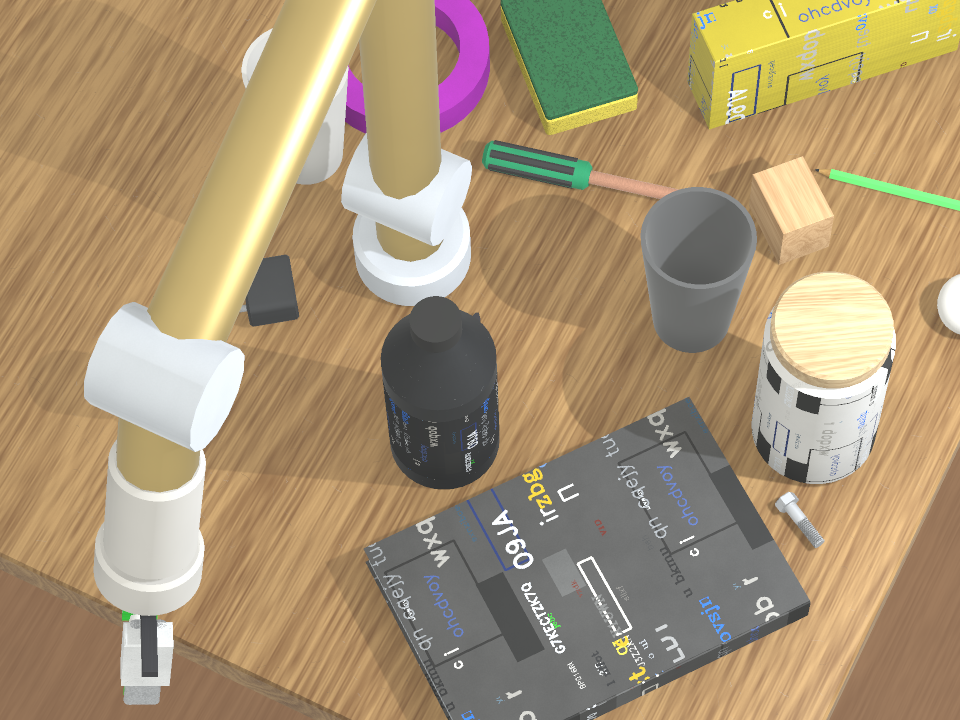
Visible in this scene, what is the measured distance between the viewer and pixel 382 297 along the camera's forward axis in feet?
6.26

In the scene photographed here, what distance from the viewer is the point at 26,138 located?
77.72 inches

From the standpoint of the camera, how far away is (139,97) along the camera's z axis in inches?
78.19

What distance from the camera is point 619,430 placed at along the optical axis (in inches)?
72.69

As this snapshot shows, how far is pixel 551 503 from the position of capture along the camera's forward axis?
182.6 centimetres

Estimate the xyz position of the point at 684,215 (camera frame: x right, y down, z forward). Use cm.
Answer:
(12.6, -8.9, 184.3)

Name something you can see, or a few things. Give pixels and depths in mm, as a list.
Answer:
- sponge (569,61): 1961 mm
- box (807,48): 1916 mm

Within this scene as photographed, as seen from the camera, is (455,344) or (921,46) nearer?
(455,344)

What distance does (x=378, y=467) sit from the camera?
6.112 feet

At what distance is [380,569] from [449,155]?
10.04 inches

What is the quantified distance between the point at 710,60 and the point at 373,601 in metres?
0.40

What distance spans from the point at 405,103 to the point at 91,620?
48.29 inches

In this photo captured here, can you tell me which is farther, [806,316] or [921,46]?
[921,46]

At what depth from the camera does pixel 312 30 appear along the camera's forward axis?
1.53m

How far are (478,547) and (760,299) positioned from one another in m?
0.25

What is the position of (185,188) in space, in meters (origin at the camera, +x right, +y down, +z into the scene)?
(-0.192, -0.112, 1.955)

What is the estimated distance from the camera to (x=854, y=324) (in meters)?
1.74
